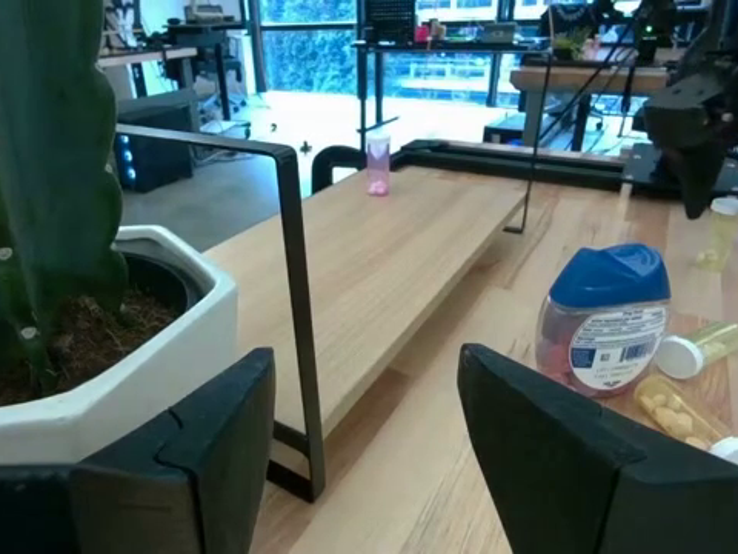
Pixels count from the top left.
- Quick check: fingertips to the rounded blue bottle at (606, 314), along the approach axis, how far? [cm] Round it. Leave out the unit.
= 16
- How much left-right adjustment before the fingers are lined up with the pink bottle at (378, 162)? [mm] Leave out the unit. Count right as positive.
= 50
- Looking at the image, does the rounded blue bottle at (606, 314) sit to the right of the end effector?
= yes
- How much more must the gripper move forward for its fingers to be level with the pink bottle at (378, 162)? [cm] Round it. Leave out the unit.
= 44
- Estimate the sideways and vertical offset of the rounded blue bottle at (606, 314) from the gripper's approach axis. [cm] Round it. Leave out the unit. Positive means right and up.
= [15, -6]
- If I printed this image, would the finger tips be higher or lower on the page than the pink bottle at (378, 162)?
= lower
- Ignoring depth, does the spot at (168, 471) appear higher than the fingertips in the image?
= no
